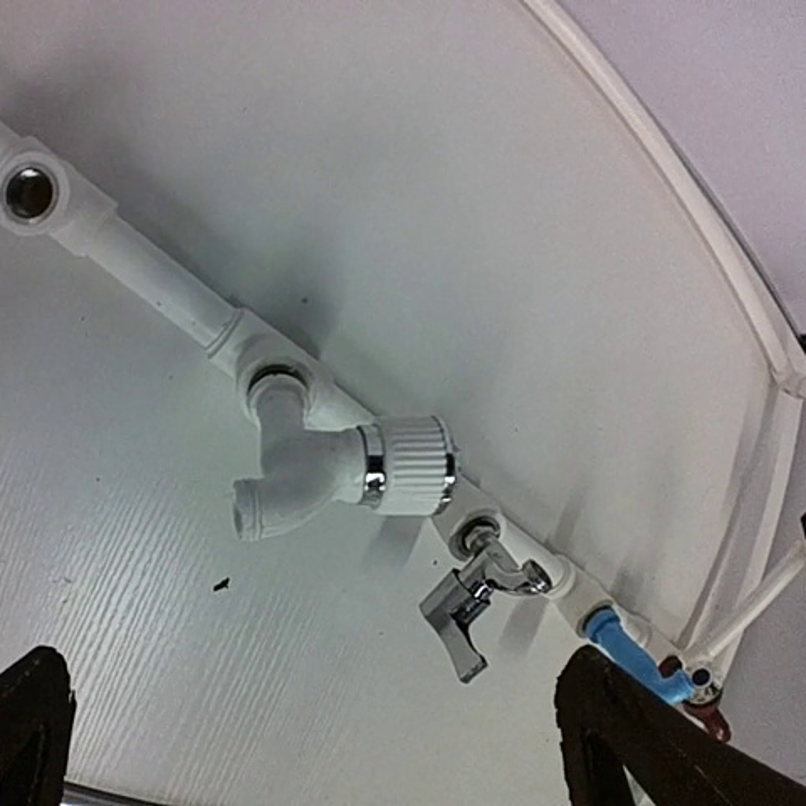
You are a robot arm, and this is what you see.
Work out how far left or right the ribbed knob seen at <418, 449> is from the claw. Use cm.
Right 3.4 centimeters.
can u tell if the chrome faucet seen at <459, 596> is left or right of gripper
Right.
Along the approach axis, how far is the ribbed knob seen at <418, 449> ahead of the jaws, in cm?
10.9 centimeters.
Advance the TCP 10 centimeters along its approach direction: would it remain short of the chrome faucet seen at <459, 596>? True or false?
True.
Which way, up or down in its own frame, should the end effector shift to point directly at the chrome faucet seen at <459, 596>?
Down.
